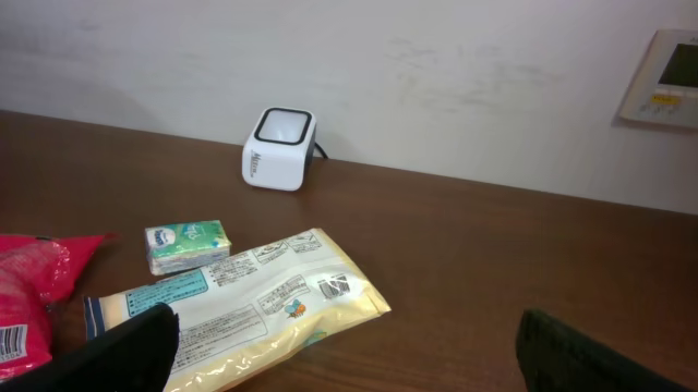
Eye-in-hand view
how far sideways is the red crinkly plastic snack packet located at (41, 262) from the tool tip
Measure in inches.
Left: 9.4 inches.

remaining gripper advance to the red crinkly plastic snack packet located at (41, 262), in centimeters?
15.4 centimeters.

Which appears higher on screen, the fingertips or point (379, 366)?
The fingertips.

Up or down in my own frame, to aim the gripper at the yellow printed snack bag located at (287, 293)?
Down.

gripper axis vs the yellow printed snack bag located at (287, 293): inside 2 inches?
No.

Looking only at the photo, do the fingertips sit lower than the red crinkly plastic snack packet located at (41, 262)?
Yes.

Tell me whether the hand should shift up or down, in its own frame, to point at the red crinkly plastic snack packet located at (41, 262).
Down.

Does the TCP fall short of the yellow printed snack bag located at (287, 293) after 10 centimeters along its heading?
Yes.

